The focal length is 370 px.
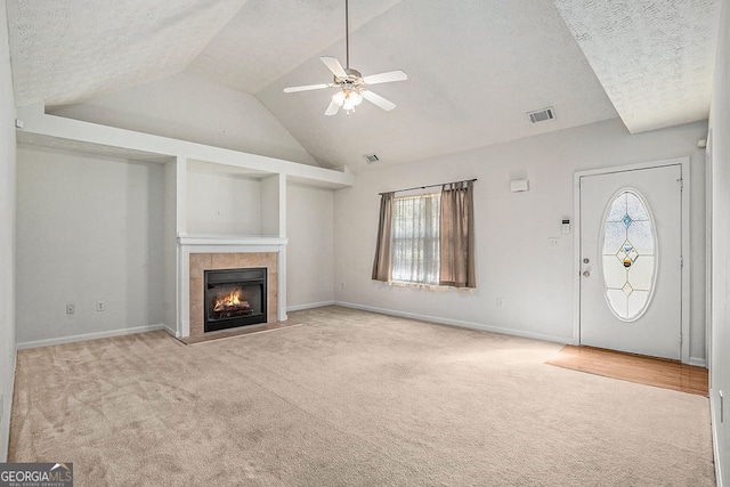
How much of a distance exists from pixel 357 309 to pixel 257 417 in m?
4.55

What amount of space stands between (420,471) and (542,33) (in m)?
3.98

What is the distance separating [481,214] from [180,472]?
4.72m

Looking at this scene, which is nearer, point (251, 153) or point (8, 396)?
point (8, 396)

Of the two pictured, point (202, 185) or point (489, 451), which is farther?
point (202, 185)

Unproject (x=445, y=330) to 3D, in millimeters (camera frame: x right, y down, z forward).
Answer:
(1177, 1269, 5449)

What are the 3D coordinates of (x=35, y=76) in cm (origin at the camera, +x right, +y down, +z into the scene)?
(-287, -145, 325)

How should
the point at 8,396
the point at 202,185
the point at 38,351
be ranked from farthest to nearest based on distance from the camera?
1. the point at 202,185
2. the point at 38,351
3. the point at 8,396

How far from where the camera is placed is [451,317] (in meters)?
5.84

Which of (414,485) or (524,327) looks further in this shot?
(524,327)

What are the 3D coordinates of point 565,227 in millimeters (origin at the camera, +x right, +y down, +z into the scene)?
(2525, -201, 4695)

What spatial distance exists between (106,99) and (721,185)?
6.27m

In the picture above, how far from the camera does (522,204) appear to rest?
16.7 feet

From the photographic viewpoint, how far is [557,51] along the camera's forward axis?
149 inches

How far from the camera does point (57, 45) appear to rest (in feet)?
9.11

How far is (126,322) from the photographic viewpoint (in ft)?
17.0

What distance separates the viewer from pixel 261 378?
3.47 meters

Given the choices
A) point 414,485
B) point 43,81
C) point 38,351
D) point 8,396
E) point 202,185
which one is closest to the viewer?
point 414,485

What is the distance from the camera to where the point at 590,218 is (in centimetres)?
452

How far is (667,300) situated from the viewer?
402 centimetres

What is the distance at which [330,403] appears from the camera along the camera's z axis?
2.93 meters

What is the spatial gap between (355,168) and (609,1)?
17.4ft

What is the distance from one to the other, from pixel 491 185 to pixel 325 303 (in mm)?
4003
